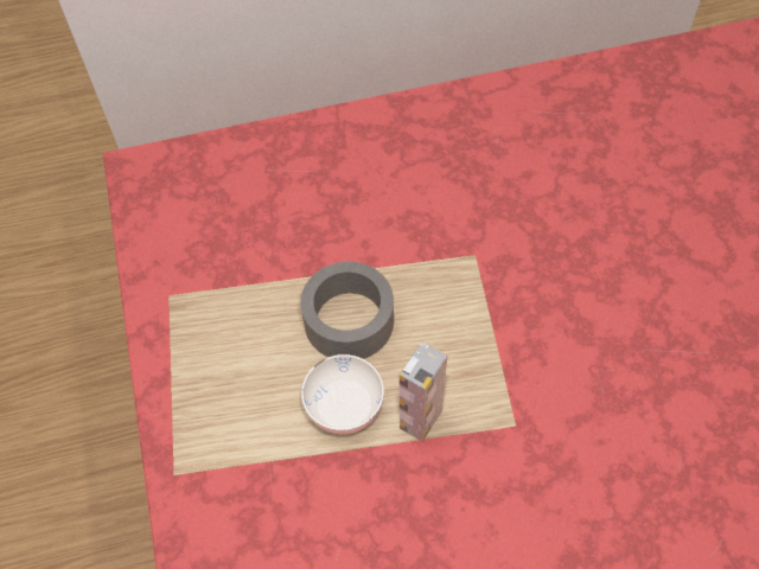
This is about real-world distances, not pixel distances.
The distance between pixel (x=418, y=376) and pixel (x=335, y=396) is 0.17 m.
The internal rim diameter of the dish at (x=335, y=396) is 0.09 m.
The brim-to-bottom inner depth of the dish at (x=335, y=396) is 0.03 m.
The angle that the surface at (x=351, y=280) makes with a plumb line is 0°.
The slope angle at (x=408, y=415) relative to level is 90°.
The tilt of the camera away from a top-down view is 31°.
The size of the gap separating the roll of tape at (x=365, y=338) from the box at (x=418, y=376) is 0.07 m.
